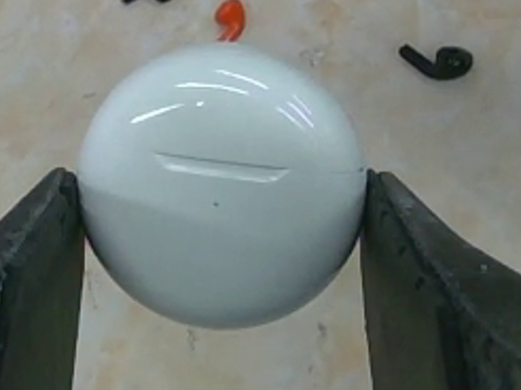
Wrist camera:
I'm wondering whether the round white charging case is less wide than 1 inch. Answer yes or no. No
Give the depth of the round white charging case relative to the camera. [inches] Tell me briefly. I'd estimate 5.2 inches.
